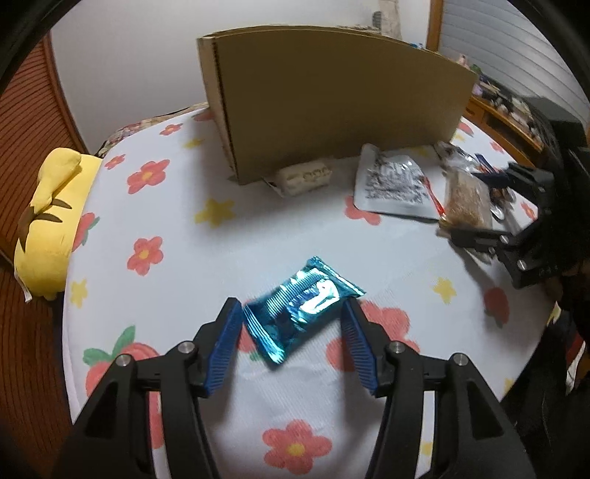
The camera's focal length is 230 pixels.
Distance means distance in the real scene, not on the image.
need distance pixel (460, 313) to pixel (440, 311)
Answer:
From pixel (460, 313) to pixel (440, 311) it is 1.9 cm.
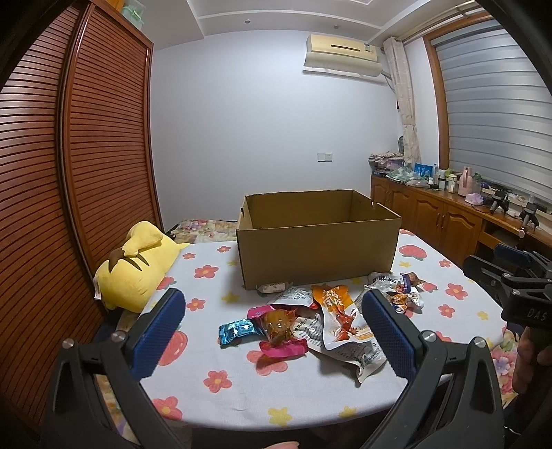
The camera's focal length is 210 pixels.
need distance pixel (165, 146) to pixel (157, 271)
Answer:
From pixel (165, 146) to pixel (157, 271) it is 186.1 cm.
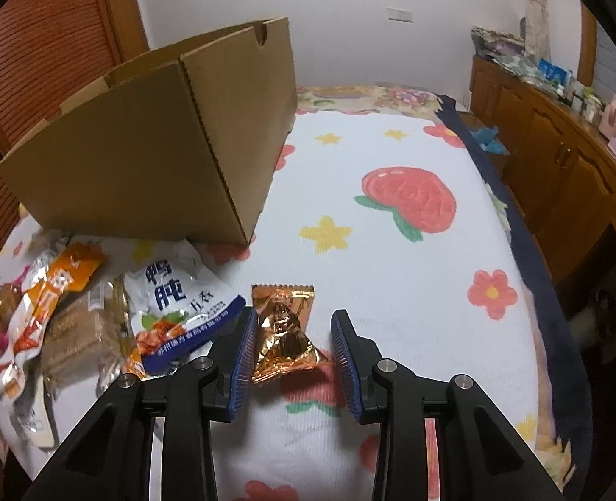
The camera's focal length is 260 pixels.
need distance pixel (275, 382) to pixel (266, 153)
Answer:
From pixel (275, 382) to pixel (266, 153) it is 16.0 cm.
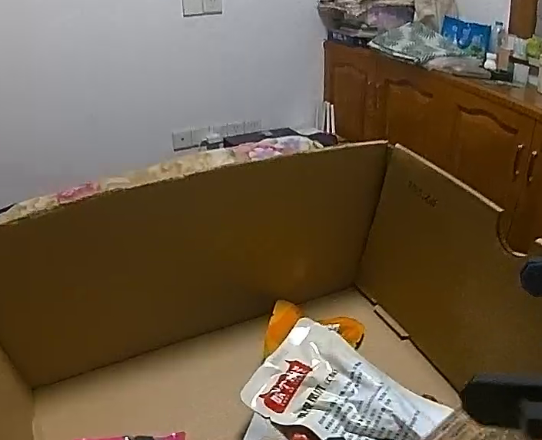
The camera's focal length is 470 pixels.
need distance pixel (374, 77) to pixel (33, 43)
Answer:
From pixel (374, 77) to pixel (33, 43) it is 137.1 cm.
